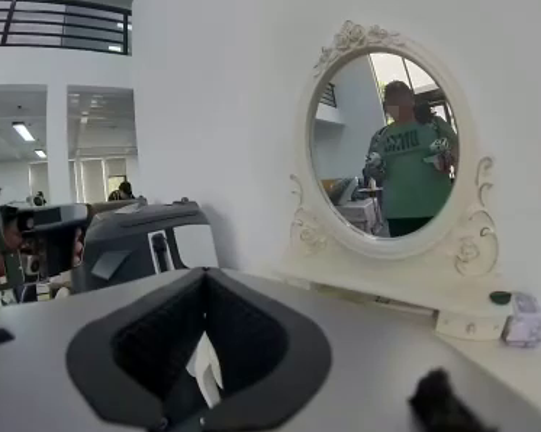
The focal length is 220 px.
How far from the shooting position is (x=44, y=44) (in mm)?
1062

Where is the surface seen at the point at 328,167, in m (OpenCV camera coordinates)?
(0.205, -0.162, 0.768)

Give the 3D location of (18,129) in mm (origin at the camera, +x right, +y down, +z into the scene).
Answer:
(-3573, -1055, 1625)

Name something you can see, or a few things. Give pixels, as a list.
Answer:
- mirror (395, 157)

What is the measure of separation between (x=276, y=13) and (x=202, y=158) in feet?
2.82

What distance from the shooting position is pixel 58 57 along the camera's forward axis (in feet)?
3.79

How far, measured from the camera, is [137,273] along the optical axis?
73.3 cm

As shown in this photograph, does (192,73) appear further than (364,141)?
Yes

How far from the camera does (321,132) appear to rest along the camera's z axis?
74.3 centimetres

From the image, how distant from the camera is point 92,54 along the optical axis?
1424mm

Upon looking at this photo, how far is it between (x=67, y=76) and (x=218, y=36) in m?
1.91

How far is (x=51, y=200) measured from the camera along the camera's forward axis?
141.3cm

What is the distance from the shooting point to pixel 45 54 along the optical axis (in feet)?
3.40

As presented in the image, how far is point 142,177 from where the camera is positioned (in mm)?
2049

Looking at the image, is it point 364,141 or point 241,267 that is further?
point 241,267

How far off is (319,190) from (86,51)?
108.49 inches

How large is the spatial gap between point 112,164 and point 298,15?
215.17 inches

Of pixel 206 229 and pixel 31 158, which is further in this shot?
pixel 31 158
